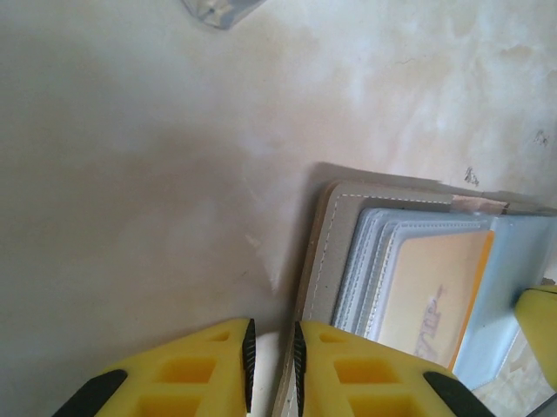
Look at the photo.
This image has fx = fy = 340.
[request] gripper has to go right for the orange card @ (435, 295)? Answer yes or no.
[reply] yes
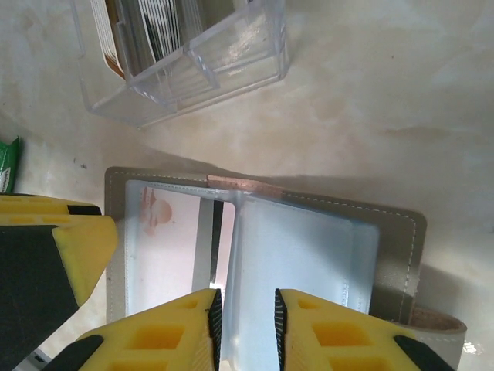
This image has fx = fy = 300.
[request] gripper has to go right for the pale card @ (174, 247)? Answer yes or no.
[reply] no
